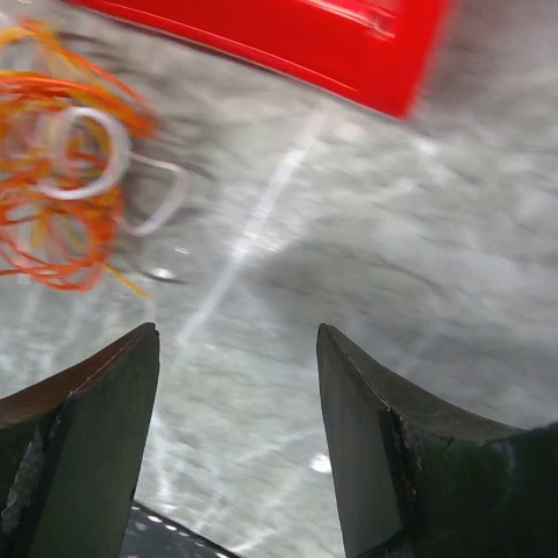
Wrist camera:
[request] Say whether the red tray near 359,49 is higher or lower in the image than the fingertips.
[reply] Higher
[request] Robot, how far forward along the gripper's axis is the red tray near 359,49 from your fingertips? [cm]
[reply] Approx. 3.1 centimetres
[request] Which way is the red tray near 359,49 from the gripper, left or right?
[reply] Right
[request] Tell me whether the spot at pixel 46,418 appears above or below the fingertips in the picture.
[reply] Below
